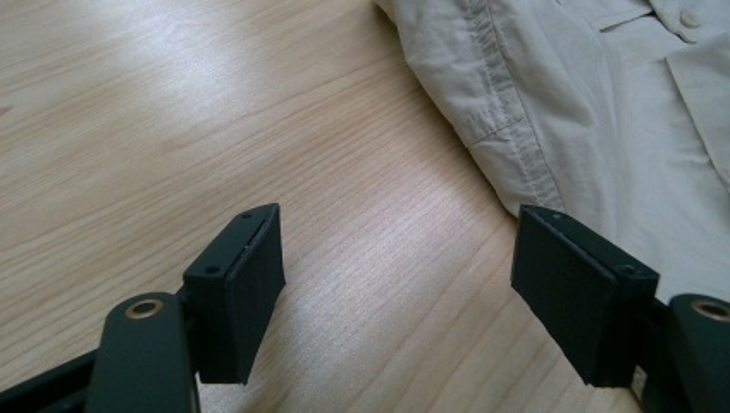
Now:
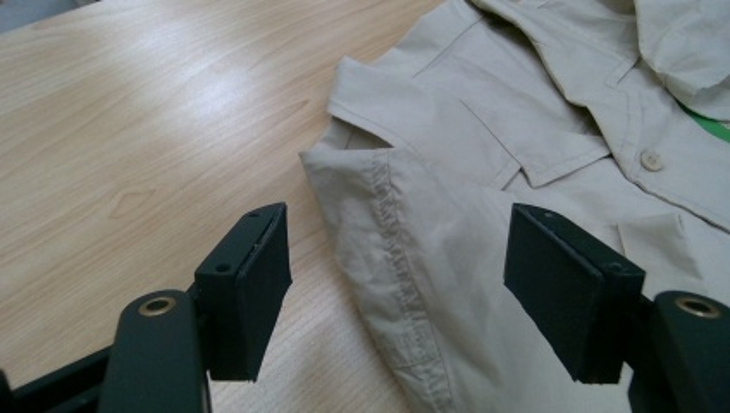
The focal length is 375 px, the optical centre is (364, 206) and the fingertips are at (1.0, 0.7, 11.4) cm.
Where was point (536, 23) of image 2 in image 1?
out of view
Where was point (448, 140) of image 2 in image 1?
out of view
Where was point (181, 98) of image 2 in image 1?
out of view
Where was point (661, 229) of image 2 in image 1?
[713, 47]
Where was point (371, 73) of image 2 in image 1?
out of view
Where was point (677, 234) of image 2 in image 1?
[728, 47]
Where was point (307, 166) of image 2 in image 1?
out of view
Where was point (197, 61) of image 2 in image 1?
out of view
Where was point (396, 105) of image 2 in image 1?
out of view
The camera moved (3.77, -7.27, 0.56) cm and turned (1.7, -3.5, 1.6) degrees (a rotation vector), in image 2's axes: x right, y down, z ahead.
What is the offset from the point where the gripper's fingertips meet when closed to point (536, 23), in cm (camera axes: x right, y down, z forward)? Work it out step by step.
In image 1: out of view, so can't triangulate
Estimated depth ≈ 22.6 cm
Right of the camera ≈ 10.4 cm
Down from the camera ≈ -11.2 cm
Offset = (right, down, depth) - fingertips = (10.4, -11.2, 22.6) - (1.0, 0.7, 11.4) = (9.4, -11.9, 11.2) cm
If I closed now, would that point be between the fingertips? no
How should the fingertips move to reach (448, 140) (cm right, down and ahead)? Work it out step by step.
In image 1: out of view, so can't triangulate
Estimated depth ≈ 16.5 cm
Right of the camera = (x - centre x) * depth / focal length = (448 - 364) * 16.5 / 375 = 3.7 cm
Down from the camera = (y - centre y) * depth / focal length = (140 - 206) * 16.5 / 375 = -2.9 cm
Offset = (right, down, depth) - fingertips = (3.7, -2.9, 16.5) - (1.0, 0.7, 11.4) = (2.7, -3.6, 5.1) cm
If I closed now, would that point be between the fingertips? no
